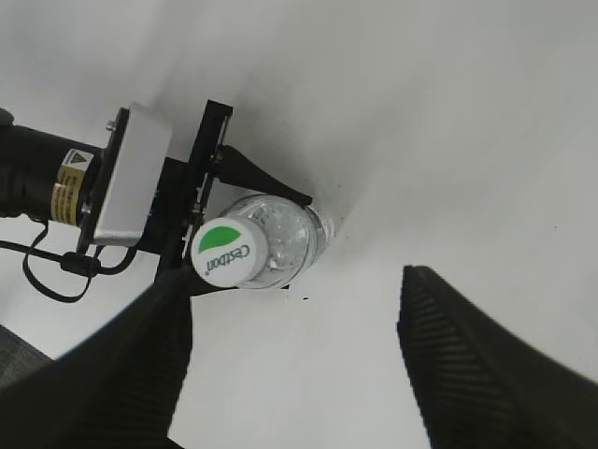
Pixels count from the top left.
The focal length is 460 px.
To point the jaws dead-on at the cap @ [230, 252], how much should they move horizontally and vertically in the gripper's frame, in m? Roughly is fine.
0.03 m to the left, 0.03 m down
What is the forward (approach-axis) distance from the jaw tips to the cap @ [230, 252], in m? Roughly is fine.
~0.08 m
